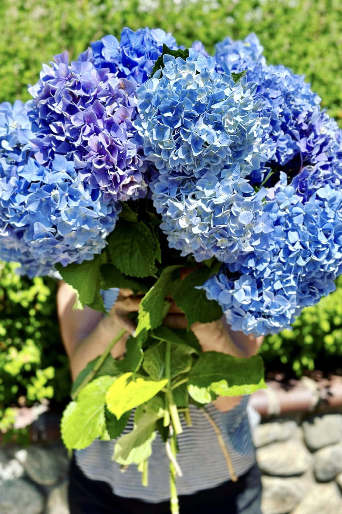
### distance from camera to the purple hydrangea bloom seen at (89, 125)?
3.4 feet

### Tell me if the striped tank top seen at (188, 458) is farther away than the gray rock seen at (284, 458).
no

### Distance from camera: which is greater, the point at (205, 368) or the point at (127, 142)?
the point at (205, 368)

